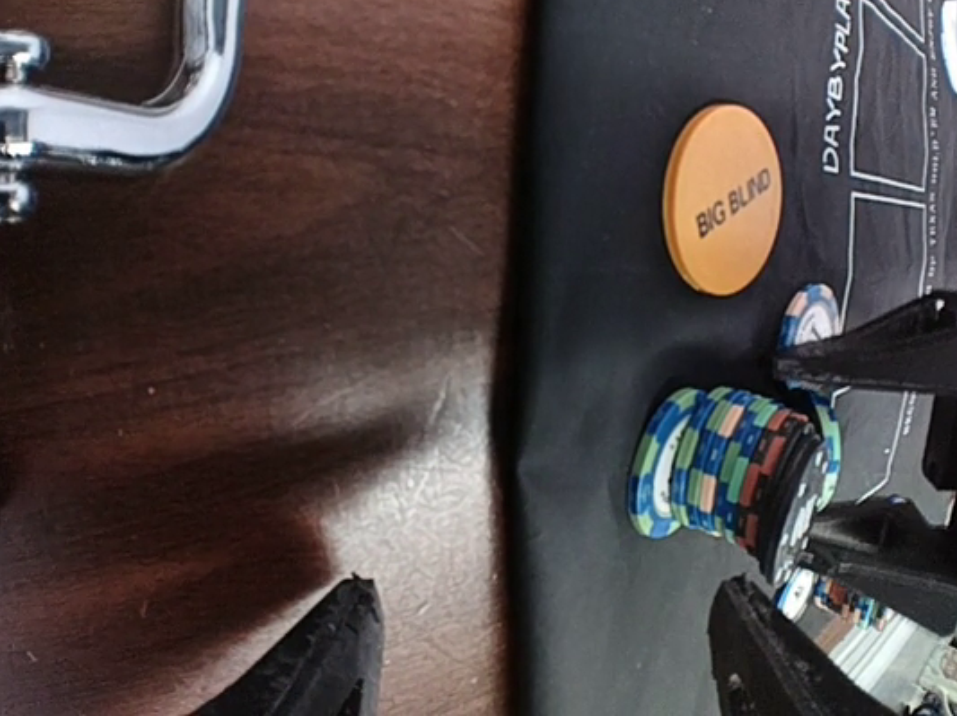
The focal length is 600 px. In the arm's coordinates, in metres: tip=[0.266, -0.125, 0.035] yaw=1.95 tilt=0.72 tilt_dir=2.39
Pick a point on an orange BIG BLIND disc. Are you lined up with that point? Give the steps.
Orange BIG BLIND disc: at (722, 182)
Going straight down, the gripper lands at: (458, 541)
Offset right in the picture ≈ 0.071 m
Offset up in the picture ≈ 0.074 m
Picture right, in the arm's axes = (cos(yaw), sin(yaw)) = (cos(1.95), sin(1.95)) = (-0.370, 0.929)
Picture up, in the arm's axes = (-sin(yaw), cos(yaw)) = (-0.929, -0.370)
Move = offset right * picture right + offset up * picture up = 0.071 * (-0.370, 0.929) + 0.074 * (-0.929, -0.370) = (-0.095, 0.039) m
Goal = tip + move = (0.266, -0.125) + (-0.095, 0.039) = (0.171, -0.086) m
Distance to move = sqrt((-0.095)^2 + 0.039^2) = 0.103 m
Lined up (within 0.02 m)? 0.103 >= 0.02, so no
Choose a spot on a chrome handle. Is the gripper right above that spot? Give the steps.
Chrome handle: at (60, 115)
Going straight down, the gripper lands at: (458, 541)
Offset right in the picture ≈ -0.062 m
Offset up in the picture ≈ 0.080 m
Picture right, in the arm's axes = (cos(yaw), sin(yaw)) = (cos(1.95), sin(1.95)) = (-0.370, 0.929)
Picture up, in the arm's axes = (-sin(yaw), cos(yaw)) = (-0.929, -0.370)
Move = offset right * picture right + offset up * picture up = -0.062 * (-0.370, 0.929) + 0.080 * (-0.929, -0.370) = (-0.051, -0.087) m
Goal = tip + move = (0.266, -0.125) + (-0.051, -0.087) = (0.215, -0.212) m
Distance to move = sqrt((-0.051)^2 + (-0.087)^2) = 0.101 m
Lined up (within 0.02 m)? 0.101 >= 0.02, so no
